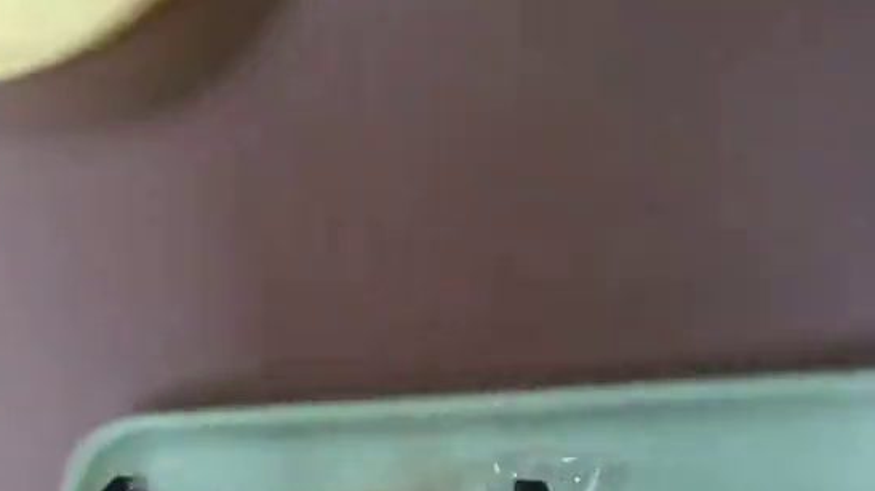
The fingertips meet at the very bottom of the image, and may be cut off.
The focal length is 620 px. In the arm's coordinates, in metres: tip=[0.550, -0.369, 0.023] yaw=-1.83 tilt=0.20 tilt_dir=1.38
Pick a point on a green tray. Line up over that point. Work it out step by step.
Green tray: at (738, 487)
Going straight down, the gripper lands at: (354, 451)
Gap right in the picture ~ 0.101 m
Gap up in the picture ~ -0.001 m
Picture right, in the arm's axes = (cos(yaw), sin(yaw)) = (cos(-1.83), sin(-1.83)) = (-0.256, -0.967)
Picture up, in the arm's axes = (-sin(yaw), cos(yaw)) = (0.967, -0.256)
Move = gap right * picture right + gap up * picture up = 0.101 * (-0.256, -0.967) + (-0.001) * (0.967, -0.256) = (-0.027, -0.097) m
Target = tip + move = (0.550, -0.369) + (-0.027, -0.097) = (0.523, -0.466) m
Length of the move = sqrt((-0.027)**2 + (-0.097)**2) = 0.101 m
Lined up before moving (within 0.02 m)? 0.101 >= 0.02, so no
